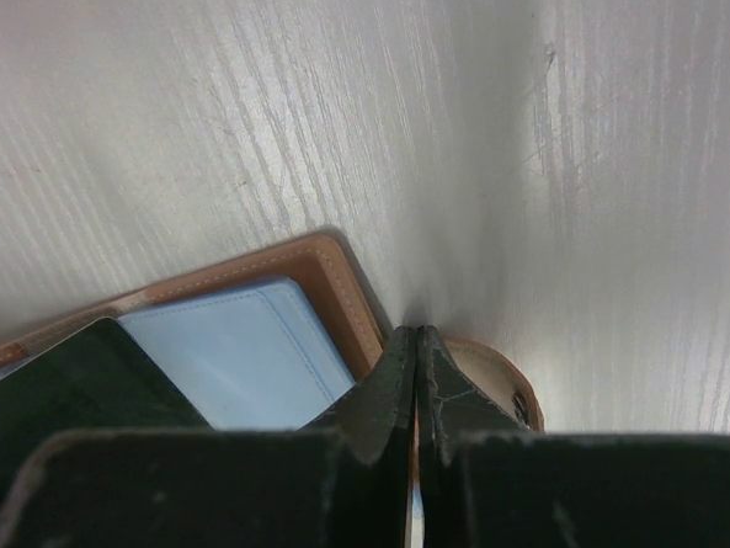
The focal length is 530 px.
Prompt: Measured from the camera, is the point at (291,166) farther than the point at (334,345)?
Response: no

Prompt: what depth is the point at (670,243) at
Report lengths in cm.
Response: approx. 12.4 centimeters

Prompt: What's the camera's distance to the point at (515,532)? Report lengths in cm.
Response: approx. 2.9 centimeters

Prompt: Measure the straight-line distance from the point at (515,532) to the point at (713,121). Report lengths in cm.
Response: approx. 11.4 centimeters

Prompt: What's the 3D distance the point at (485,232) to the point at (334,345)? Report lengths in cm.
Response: approx. 5.4 centimeters

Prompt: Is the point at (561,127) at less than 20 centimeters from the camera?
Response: yes

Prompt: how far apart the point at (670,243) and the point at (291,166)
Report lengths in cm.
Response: approx. 9.5 centimeters

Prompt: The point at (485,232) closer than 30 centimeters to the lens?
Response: yes

